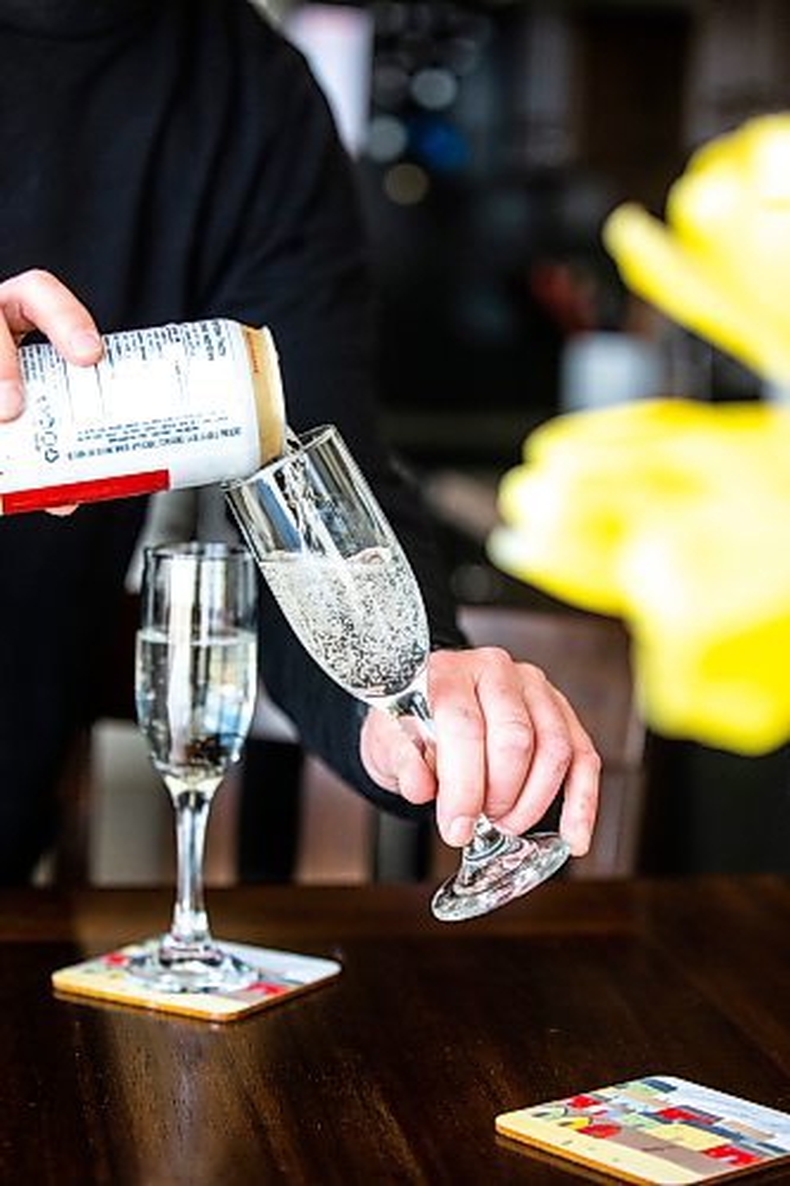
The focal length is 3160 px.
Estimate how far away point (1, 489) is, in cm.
123.1
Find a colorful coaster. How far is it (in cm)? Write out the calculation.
Pixel: (198, 1002)
Opposite edges: (53, 985), (340, 971)
Apparent size = sqrt((340 - 53)**2 + (985 - 971)**2) = 287 px
True size ~ 12.6 cm
Depth = focal length * true size / apparent size = 3160 * 12.6 / 287 = 138.7 cm
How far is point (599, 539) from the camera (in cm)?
77.0
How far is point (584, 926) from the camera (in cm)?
153.4
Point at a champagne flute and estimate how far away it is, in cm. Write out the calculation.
Pixel: (368, 629)
Opposite edges: (283, 458), (511, 895)
Apparent size = sqrt((511 - 283)**2 + (895 - 458)**2) = 493 px
True size ~ 19.8 cm
Depth = focal length * true size / apparent size = 3160 * 19.8 / 493 = 126.9 cm
